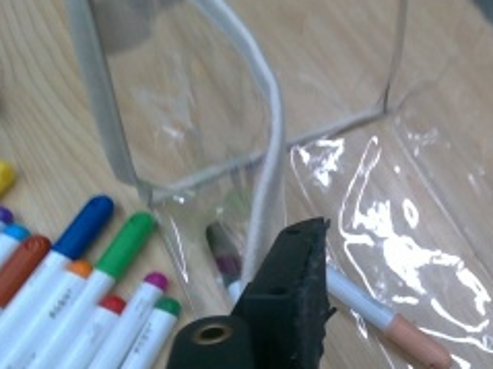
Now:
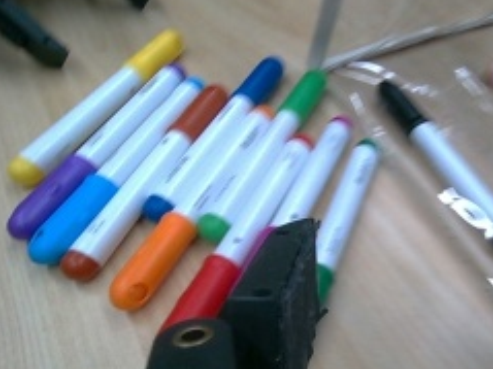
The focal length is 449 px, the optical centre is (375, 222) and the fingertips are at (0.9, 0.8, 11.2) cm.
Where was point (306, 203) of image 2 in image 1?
out of view
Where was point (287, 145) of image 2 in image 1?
[94, 312]
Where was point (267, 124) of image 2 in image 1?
[81, 284]
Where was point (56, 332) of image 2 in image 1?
out of view
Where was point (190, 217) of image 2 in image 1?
out of view
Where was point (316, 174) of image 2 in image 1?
[112, 349]
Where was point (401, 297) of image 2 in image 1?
out of view
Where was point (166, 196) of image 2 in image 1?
out of view
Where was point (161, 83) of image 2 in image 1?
out of view
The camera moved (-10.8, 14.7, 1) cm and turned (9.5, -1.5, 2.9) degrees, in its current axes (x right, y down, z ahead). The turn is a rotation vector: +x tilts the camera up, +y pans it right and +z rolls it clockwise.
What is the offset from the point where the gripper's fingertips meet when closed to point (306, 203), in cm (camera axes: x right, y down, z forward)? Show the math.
Match in image 1: out of view, so can't triangulate
Depth ≈ 22.2 cm
Right of the camera = (x - centre x) · depth / focal length = (306 - 375) · 22.2 / 449 = -3.4 cm
Down from the camera = (y - centre y) · depth / focal length = (203 - 222) · 22.2 / 449 = -0.9 cm
From the fingertips = (right, down, depth) - fingertips = (-3.4, -0.9, 22.2) - (0.9, 0.8, 11.2) = (-4.3, -1.7, 11.0) cm
Would the fingertips close on that exact spot? no
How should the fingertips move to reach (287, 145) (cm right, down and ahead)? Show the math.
Match in image 1: (94, 312)
Lens distortion: small
Without the rotation = (94, 312) rotated by (-9.5, 1.5, -2.9) degrees = (103, 405)
Disparity in y = 405 - 145 = 260 px
Pixels from centre = 405 - 222 = 183 px
Depth = (focal length · move down - pixels from centre · move ahead) / disparity = (449 · 14.7 - 183 · 1) / 260 = (6600.3 - 183) / 260 = 6417.3 / 260 = 24.7 cm
Right of the camera = (x - centre x) · depth / focal length = (287 - 375) · 24.7 / 449 = -4.8 cm
Down from the camera = (y - centre y) · depth / focal length = (145 - 222) · 24.7 / 449 = -4.2 cm
From the fingertips = (right, down, depth) - fingertips = (-4.8, -4.2, 24.7) - (0.9, 0.8, 11.2) = (-5.7, -5.0, 13.5) cm
Would the fingertips close on that exact spot? no
